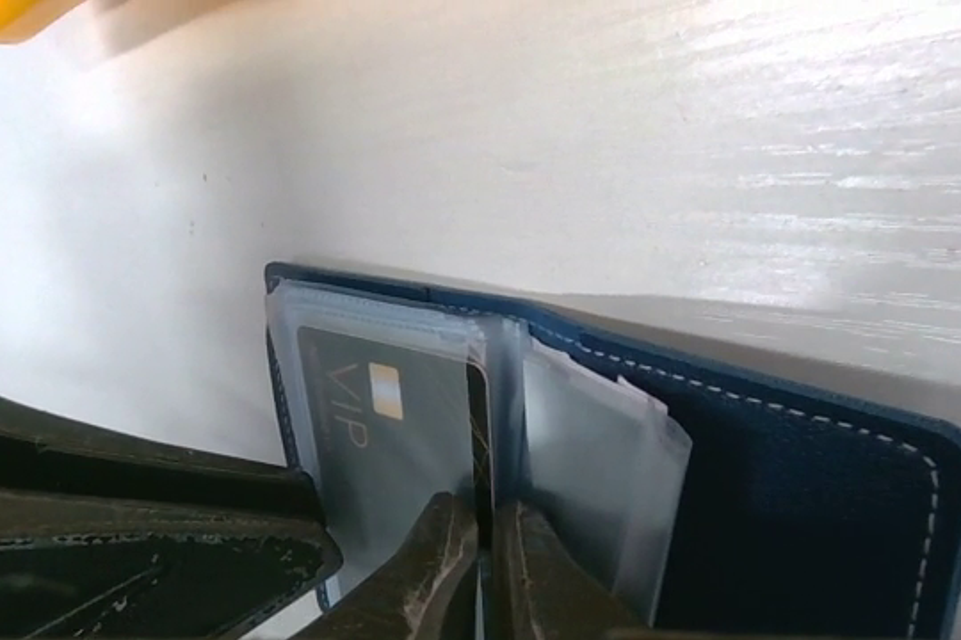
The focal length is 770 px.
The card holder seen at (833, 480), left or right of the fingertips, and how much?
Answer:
5.0 cm to the right
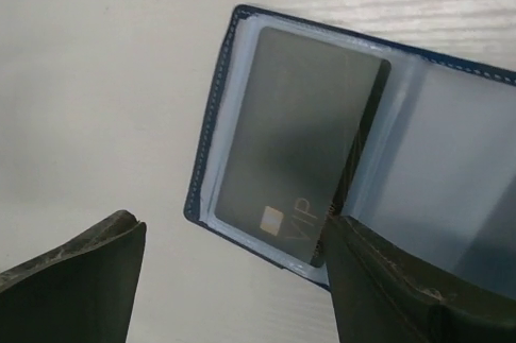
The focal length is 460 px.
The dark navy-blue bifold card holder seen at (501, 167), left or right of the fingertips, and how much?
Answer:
8.9 cm to the right
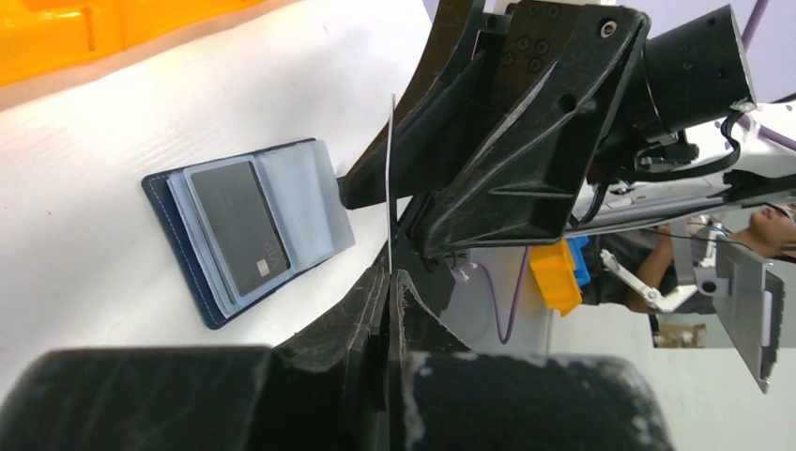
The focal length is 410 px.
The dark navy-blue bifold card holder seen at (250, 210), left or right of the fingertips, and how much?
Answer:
10.5 cm to the left
